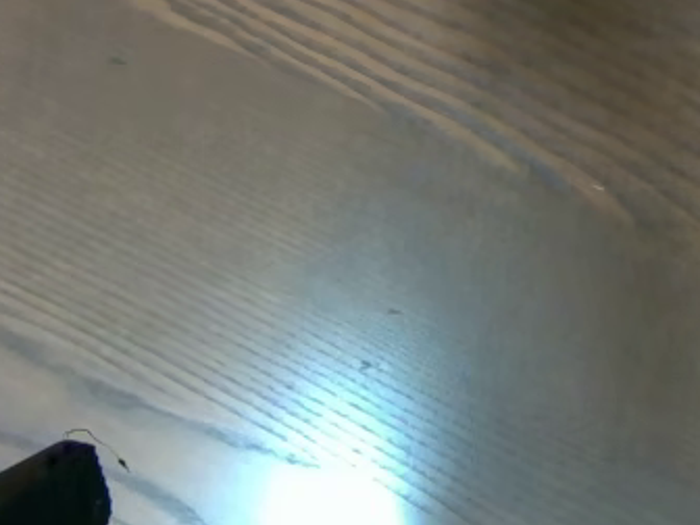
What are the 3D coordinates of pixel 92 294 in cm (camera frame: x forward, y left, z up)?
(37.2, 13.5, -1.7)

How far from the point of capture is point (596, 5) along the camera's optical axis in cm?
32.5

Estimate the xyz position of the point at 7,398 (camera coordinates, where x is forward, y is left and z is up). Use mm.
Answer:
(383, 184, -73)

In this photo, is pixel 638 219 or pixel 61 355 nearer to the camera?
pixel 638 219

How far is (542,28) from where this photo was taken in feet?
1.082

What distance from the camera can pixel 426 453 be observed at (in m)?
0.352

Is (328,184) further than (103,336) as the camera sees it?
No

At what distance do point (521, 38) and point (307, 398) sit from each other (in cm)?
21.5

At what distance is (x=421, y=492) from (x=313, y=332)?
0.331ft

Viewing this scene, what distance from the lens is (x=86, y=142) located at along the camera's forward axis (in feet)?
1.206

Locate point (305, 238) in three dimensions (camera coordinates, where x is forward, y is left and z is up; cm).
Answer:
(35.4, 2.2, 1.3)

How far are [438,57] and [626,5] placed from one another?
97 millimetres

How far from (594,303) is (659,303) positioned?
0.106 feet

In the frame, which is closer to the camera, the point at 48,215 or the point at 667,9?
the point at 667,9

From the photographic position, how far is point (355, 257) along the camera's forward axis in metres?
0.351

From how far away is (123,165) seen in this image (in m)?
0.365

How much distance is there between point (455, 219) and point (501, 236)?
0.025 metres

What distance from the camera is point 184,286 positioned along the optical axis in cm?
36.5

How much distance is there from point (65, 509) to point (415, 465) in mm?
280

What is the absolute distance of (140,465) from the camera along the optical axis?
0.375m

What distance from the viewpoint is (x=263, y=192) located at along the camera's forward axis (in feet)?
1.167
